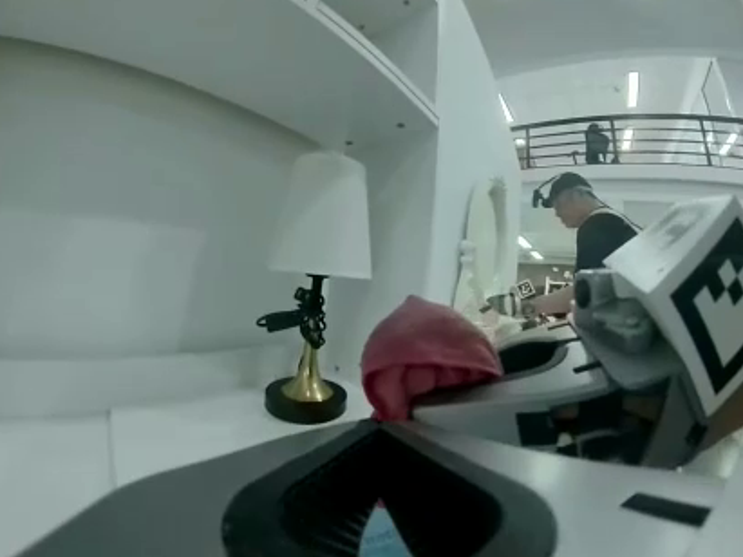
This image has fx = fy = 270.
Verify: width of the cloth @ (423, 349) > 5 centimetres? yes
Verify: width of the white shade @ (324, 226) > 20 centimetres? no
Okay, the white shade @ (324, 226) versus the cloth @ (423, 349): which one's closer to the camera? the cloth
